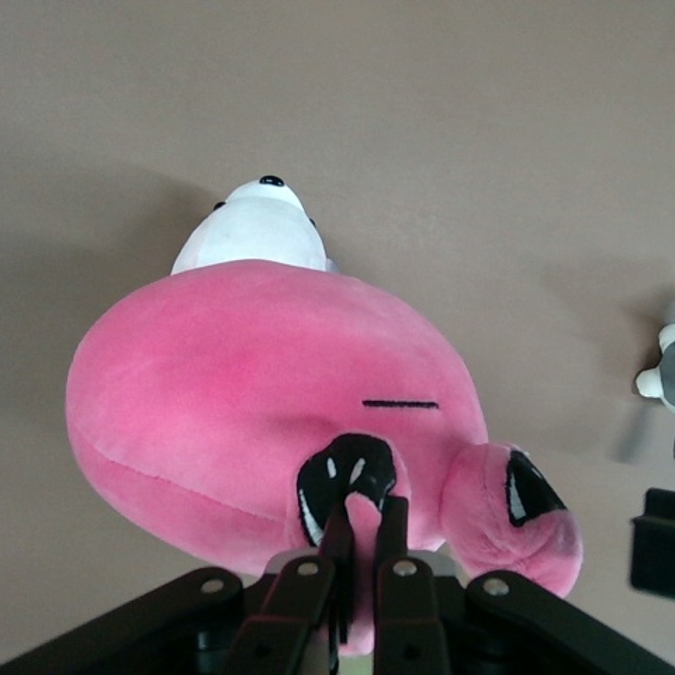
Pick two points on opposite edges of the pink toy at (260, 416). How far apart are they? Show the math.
True size: about 15.1 cm
Endpoints: (68, 404), (486, 432)
Size in pixels = sqrt((486 - 68)^2 + (432 - 404)^2) = 419 px
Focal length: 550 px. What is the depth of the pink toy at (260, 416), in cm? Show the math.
Distance = focal length * true size / size in pixels = 550 * 15.1 / 419 = 19.8 cm
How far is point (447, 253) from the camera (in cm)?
58.1
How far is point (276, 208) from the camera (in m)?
0.355
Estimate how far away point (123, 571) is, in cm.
50.6
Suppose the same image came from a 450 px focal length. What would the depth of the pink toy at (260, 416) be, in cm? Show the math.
Distance = focal length * true size / size in pixels = 450 * 15.1 / 419 = 16.2 cm
